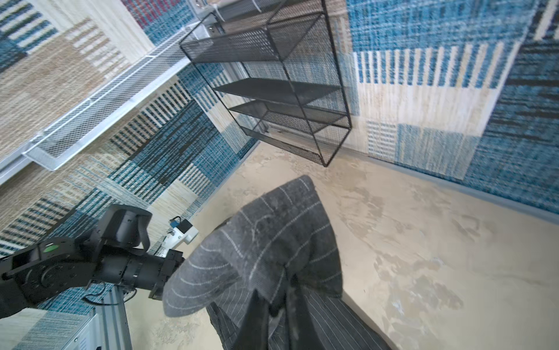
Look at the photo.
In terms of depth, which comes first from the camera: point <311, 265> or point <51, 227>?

point <311, 265>

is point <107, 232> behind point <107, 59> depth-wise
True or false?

False

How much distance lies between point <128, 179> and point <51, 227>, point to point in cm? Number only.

19.1

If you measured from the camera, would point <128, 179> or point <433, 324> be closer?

point <433, 324>

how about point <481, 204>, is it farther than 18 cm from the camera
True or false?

True

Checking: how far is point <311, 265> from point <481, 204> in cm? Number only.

45.1

